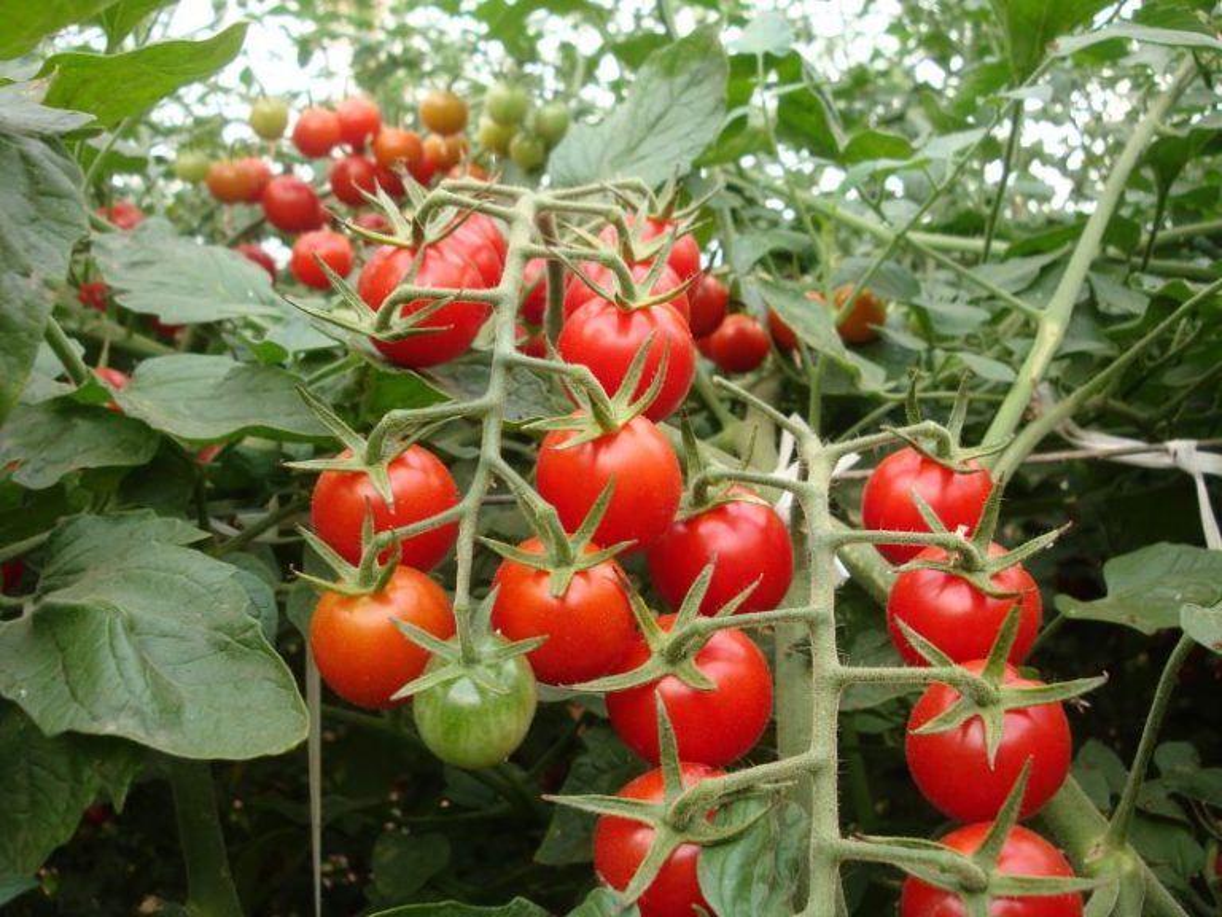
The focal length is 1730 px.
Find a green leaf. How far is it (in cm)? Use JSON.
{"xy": [217, 400], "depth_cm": 36.8}
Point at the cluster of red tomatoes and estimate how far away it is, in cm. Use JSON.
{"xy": [969, 645], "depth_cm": 31.6}
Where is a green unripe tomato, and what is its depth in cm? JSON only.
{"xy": [478, 714], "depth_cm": 28.6}
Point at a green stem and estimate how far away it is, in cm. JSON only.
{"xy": [1079, 269], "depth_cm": 43.8}
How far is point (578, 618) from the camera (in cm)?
30.0
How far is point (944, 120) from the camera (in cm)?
55.1
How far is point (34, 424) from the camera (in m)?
0.357
